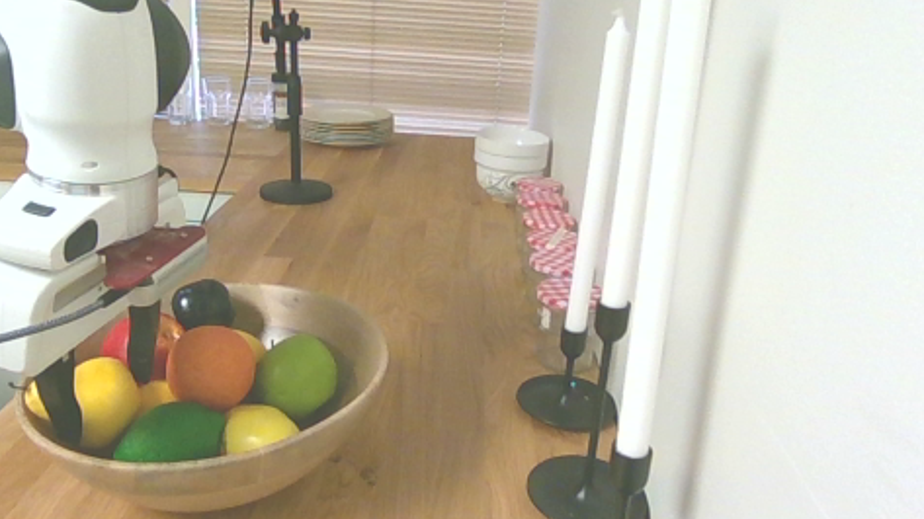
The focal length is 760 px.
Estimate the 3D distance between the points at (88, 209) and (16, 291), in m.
0.068
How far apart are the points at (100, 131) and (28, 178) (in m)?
0.072
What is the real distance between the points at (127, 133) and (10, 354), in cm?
16.4
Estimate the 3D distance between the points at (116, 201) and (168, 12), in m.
0.184
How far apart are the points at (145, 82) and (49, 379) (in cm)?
23.1
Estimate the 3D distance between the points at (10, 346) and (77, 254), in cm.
7.2
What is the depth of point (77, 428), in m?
0.591
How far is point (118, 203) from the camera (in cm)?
52.5
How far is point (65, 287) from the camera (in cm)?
53.0
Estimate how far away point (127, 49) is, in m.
0.493
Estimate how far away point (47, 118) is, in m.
0.495
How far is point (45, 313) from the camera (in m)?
0.513
